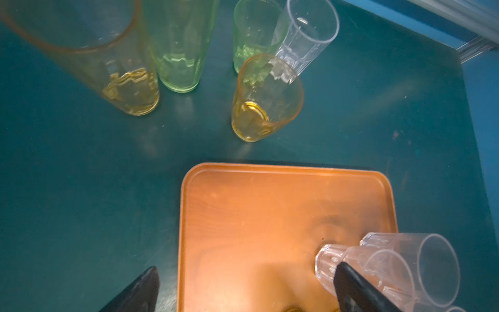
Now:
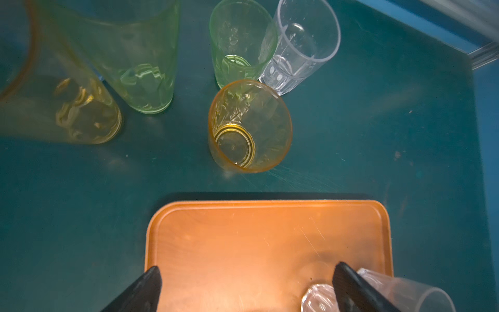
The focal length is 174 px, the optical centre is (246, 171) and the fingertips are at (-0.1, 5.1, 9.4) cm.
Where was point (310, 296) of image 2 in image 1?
[322, 253]
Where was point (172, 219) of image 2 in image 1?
[201, 179]
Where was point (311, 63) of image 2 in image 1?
[315, 44]
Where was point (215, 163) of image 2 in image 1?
[236, 135]
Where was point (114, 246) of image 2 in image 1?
[153, 199]
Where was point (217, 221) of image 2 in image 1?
[239, 183]
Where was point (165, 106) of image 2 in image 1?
[194, 86]
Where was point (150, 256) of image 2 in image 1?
[184, 208]
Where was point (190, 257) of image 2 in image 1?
[217, 212]
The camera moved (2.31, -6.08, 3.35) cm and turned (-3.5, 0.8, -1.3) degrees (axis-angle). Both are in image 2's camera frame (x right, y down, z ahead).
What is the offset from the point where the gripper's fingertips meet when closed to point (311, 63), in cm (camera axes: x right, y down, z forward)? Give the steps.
Match in image 1: (315, 44)
Lens distortion: small, but non-square pixels can throw off triangulation
Depth by eye ≈ 20.5 cm
Right of the camera ≈ 7.7 cm
Down from the camera ≈ -11.9 cm
Offset = (right, down, depth) - fingertips = (7.7, -11.9, 20.5) - (-0.1, 5.1, 9.4) = (7.8, -17.0, 11.1) cm
Between the fingers? no
